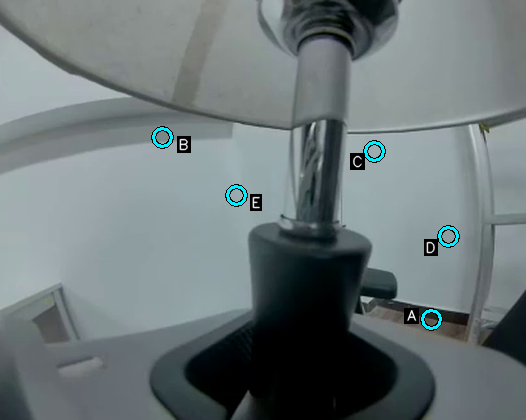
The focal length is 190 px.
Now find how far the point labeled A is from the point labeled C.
The distance is about 102.1 centimeters.
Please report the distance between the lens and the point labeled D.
Depth: 64.8 centimeters.
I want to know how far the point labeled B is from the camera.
Roughly 87.0 centimeters from the viewpoint.
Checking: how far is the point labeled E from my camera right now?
Somewhere near 100.0 centimeters.
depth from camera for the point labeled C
Close to 93.2 centimeters.
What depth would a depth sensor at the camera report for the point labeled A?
About 70.7 centimeters from the camera.
